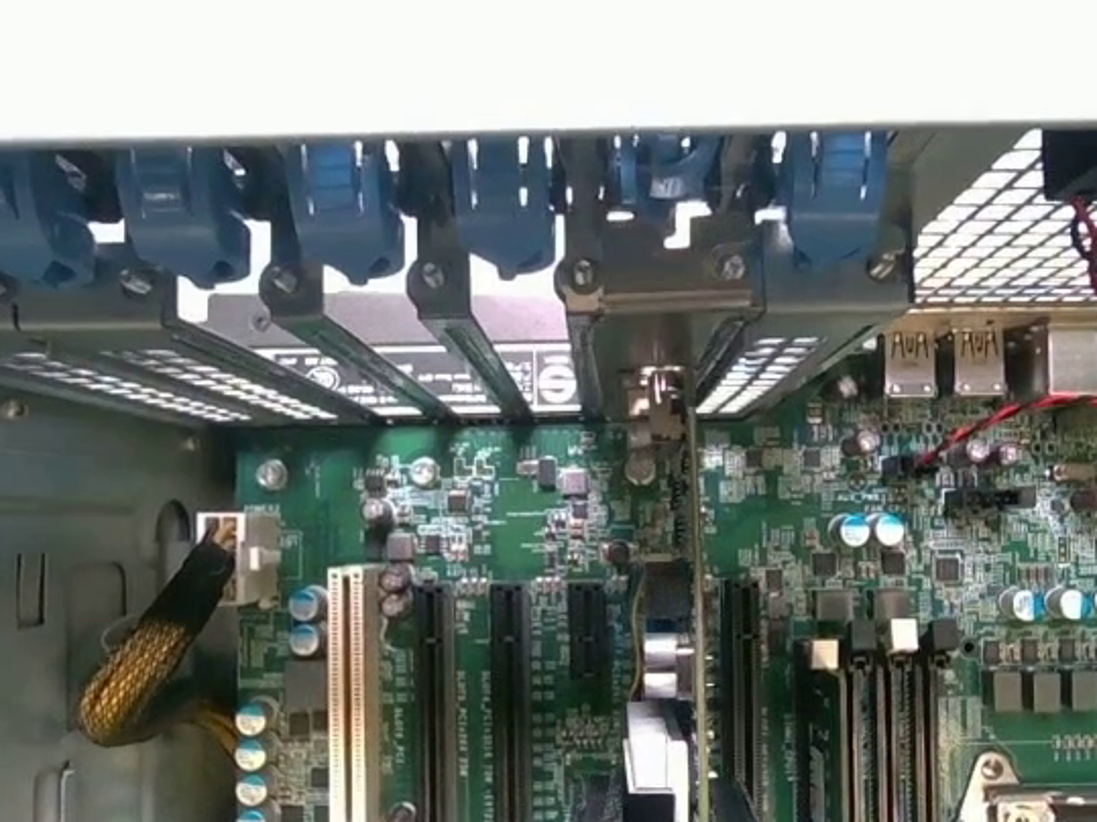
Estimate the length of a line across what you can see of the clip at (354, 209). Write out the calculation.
True size ≈ 1.2 cm
Edge pixels: (293, 221), (393, 202)
Size in the image = sqrt((393 - 293)^2 + (221 - 202)^2) = 102 px
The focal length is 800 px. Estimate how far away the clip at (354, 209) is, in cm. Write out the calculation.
Distance from the camera = focal length * true size / size in the image = 800 * 1.2 / 102 = 9.4 cm
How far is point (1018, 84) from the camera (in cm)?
6.7
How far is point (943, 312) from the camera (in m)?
0.186
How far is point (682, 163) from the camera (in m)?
0.101
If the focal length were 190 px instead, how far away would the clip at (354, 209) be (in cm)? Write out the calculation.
Distance from the camera = focal length * true size / size in the image = 190 * 1.2 / 102 = 2.2 cm
